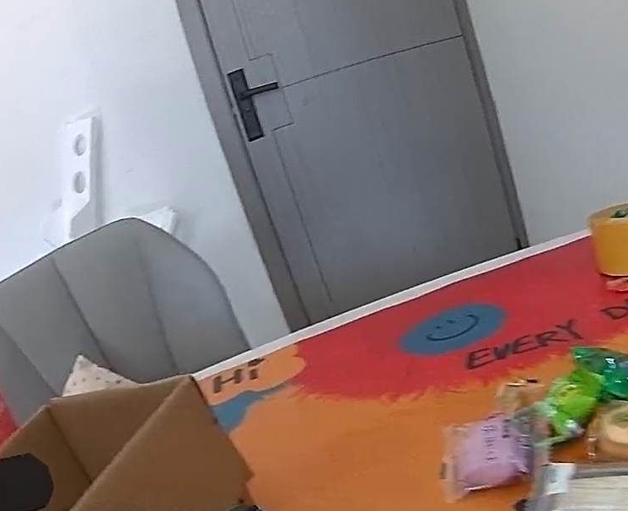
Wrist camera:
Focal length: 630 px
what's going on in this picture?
a table with a bright red and orange painted-style top has an open cardboard box and some small wrapped packets on it, with a grey chair and a grey door behind.
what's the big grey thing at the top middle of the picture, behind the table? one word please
door
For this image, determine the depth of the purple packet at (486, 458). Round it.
1 foot
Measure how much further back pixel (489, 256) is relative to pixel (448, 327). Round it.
5 feet
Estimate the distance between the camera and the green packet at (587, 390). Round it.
1 foot
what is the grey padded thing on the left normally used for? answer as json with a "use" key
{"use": "sitting on"}
